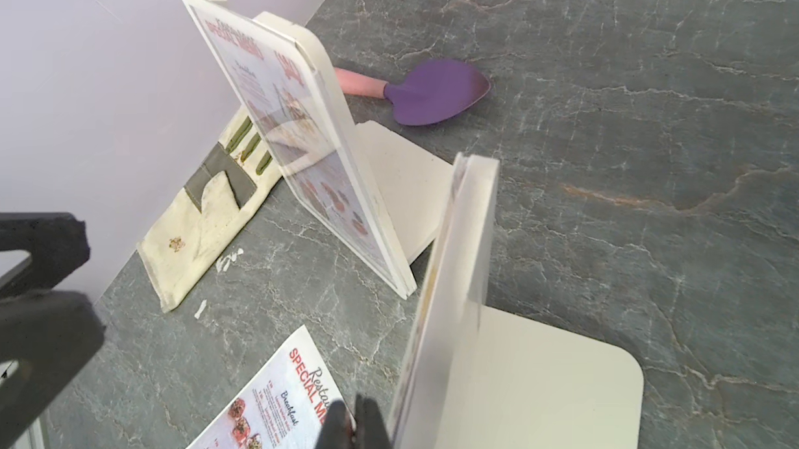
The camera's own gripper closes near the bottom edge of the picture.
teleop check: sideways distance from claw to the purple spatula @ (441,87)?
right by 3 inches
How much approach distance remains between the fingertips and the special menu holder @ (367,182)?
about 6 inches
Check: the special menu holder @ (367,182) lies to the left of the end effector?
no
